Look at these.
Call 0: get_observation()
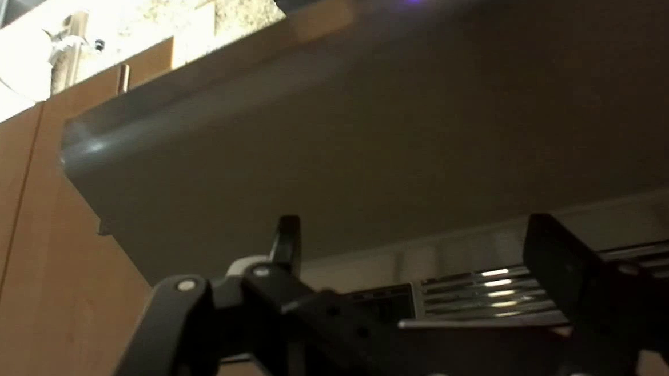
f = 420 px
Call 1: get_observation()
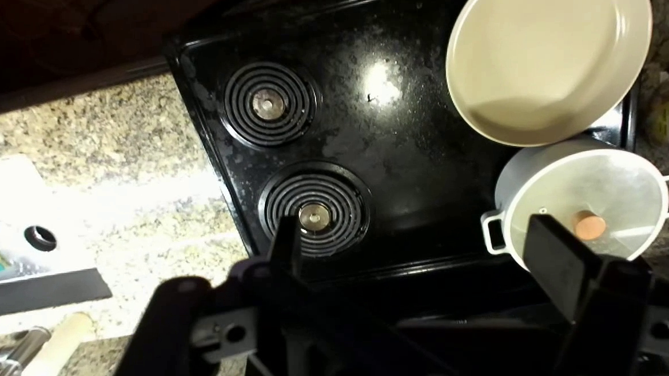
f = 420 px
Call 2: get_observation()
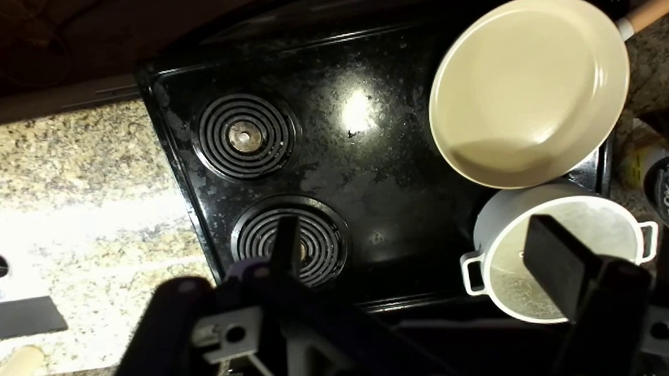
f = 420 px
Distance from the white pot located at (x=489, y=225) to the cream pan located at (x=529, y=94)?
~0.220 m
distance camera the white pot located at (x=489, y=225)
~0.699 m
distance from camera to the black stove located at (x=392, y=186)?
~0.741 m
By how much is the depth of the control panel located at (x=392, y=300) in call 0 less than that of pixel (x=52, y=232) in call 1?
0.787 m
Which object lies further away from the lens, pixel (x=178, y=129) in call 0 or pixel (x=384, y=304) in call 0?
pixel (x=384, y=304) in call 0
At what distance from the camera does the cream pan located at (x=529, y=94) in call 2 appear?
~0.660 m
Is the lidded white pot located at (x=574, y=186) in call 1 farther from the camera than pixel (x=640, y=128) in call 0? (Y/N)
Y
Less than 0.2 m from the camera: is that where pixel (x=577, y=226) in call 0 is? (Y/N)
N
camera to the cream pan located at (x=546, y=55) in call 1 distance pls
~0.660 m
